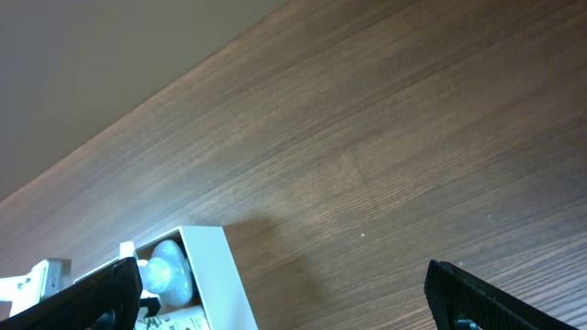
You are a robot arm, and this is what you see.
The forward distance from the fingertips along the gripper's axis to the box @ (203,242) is 24.0 centimetres.
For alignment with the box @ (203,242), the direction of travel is left.
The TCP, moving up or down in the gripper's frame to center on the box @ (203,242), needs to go 18.5 centimetres down.
